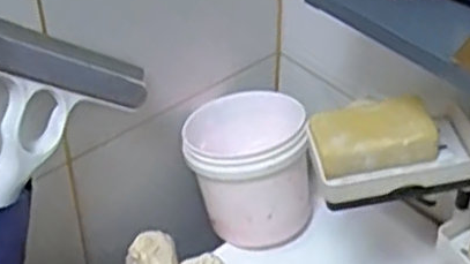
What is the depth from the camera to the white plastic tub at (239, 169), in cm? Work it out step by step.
Edge pixels: (247, 90), (246, 249)
Actual span across the view ≈ 16.2 cm
Apparent span = √((247 - 246)² + (249 - 90)²) = 159 px
Focal length ≈ 750 px
Distance = focal length × actual span / apparent span = 750 × 16.2 / 159 = 76.4 cm
